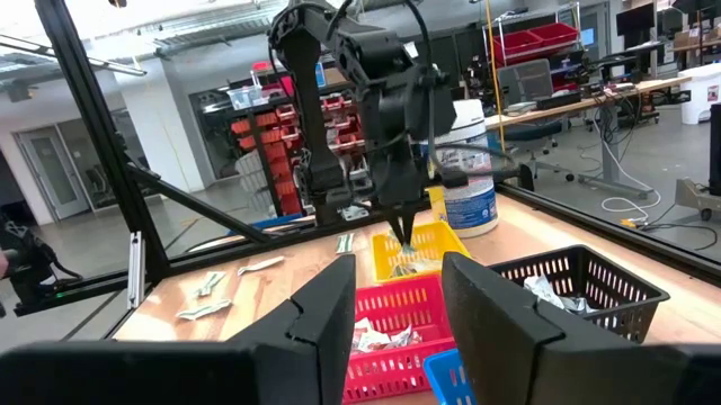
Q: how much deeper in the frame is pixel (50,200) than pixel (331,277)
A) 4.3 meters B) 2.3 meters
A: A
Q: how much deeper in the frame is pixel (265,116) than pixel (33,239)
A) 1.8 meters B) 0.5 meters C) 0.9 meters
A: A
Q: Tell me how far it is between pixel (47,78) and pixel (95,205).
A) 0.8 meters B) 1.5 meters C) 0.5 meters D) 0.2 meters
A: B
